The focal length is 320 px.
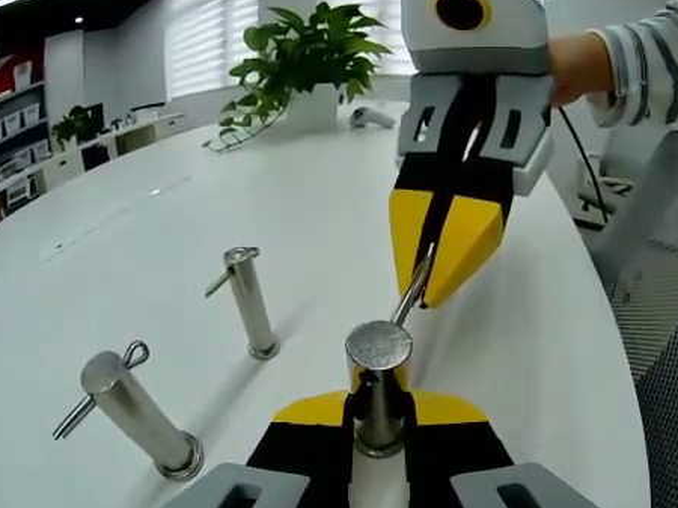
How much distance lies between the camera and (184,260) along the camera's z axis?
264 millimetres

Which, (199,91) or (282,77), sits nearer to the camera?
(282,77)

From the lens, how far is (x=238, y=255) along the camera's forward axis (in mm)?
141

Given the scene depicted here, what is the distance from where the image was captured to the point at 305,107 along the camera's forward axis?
2.373 ft

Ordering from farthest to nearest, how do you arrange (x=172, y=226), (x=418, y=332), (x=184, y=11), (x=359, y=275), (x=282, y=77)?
(x=184, y=11) → (x=282, y=77) → (x=172, y=226) → (x=359, y=275) → (x=418, y=332)

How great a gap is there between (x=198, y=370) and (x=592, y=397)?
221mm

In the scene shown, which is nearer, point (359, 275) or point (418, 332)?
point (418, 332)

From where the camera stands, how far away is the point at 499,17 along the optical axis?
0.10 metres

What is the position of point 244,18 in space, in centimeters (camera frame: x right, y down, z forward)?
(-98.8, -226.0, 240.2)

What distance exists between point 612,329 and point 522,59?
0.608 ft

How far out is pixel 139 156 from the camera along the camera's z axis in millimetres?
773

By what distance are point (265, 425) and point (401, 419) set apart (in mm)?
67

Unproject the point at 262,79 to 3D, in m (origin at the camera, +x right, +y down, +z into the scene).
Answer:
(-0.203, -0.439, 0.710)

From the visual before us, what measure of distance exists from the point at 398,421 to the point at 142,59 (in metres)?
4.92

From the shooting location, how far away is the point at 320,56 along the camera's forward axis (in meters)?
0.66

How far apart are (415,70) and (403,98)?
0.24 meters

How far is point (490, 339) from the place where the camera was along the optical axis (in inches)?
6.69

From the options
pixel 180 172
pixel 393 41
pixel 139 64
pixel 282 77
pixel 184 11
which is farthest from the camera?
pixel 139 64

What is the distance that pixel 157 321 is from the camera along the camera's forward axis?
0.643 feet

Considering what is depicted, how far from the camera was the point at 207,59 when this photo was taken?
2.79 metres

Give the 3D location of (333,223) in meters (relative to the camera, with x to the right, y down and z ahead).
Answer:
(-0.005, -0.029, 0.312)

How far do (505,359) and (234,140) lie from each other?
755 mm
